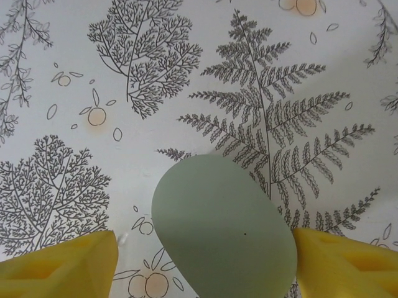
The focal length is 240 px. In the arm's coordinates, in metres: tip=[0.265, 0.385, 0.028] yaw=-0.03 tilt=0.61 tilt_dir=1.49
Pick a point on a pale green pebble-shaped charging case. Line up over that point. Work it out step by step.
Pale green pebble-shaped charging case: at (224, 233)
Where the gripper would land: (203, 241)
Error right in the picture ≈ 0.007 m
Error up in the picture ≈ 0.005 m
Picture right, in the arm's axes = (cos(yaw), sin(yaw)) = (cos(-0.03), sin(-0.03)) = (1.000, -0.030)
Picture up, in the arm's axes = (-sin(yaw), cos(yaw)) = (0.030, 1.000)
Move = error right × picture right + error up × picture up = 0.007 × (1.000, -0.030) + 0.005 × (0.030, 1.000) = (0.007, 0.005) m
New position = tip + move = (0.265, 0.385) + (0.007, 0.005) = (0.272, 0.390) m
Distance to move = √(0.007² + 0.005²) = 0.009 m
Lined up already (within 0.02 m)? 0.009 < 0.02, so yes
